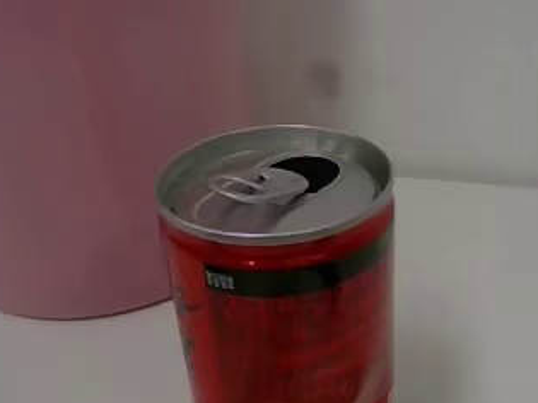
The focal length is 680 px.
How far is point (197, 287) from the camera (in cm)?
14.1
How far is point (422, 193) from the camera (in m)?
0.343
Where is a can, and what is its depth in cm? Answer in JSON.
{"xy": [279, 345], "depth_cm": 14.2}
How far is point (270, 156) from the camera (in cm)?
16.3
